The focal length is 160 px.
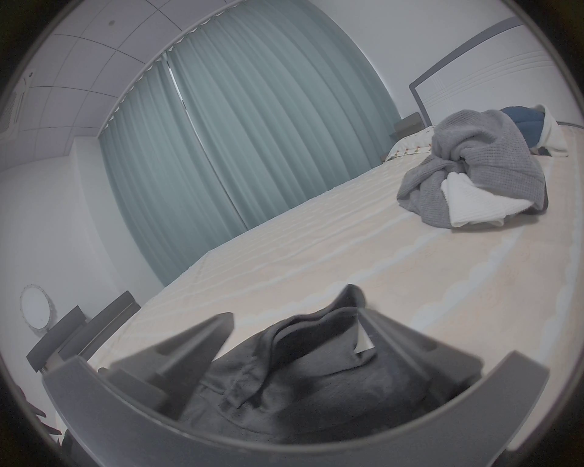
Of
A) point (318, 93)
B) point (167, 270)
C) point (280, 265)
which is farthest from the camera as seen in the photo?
point (167, 270)

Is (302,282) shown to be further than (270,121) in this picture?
No

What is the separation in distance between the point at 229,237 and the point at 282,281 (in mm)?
1381

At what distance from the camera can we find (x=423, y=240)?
0.483 ft

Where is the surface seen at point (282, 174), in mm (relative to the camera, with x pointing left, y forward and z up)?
(79, 1263, 489)

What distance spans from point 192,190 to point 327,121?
138.8 centimetres

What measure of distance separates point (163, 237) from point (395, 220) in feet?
7.13

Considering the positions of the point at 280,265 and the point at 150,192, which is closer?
the point at 280,265

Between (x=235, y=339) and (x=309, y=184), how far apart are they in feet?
4.12

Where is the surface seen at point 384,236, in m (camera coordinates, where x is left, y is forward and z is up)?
(-0.127, 0.198, -0.004)

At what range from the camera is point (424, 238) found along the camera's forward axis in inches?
5.83

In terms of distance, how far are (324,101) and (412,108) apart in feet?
2.42

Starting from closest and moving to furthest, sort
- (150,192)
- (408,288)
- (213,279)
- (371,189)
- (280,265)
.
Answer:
(408,288), (280,265), (213,279), (371,189), (150,192)

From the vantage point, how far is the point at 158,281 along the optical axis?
5.896ft

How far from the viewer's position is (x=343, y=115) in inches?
42.76

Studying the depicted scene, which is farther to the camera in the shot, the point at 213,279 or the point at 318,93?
the point at 318,93

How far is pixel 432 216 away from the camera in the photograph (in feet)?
0.51

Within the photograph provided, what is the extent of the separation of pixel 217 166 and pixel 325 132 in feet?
3.23

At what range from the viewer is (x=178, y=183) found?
4.425 feet

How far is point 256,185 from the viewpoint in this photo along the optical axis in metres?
1.30

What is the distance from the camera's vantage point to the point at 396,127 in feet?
3.52

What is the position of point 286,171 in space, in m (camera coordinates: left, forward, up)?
(0.043, 1.252, 0.514)

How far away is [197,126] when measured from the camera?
114.9 centimetres
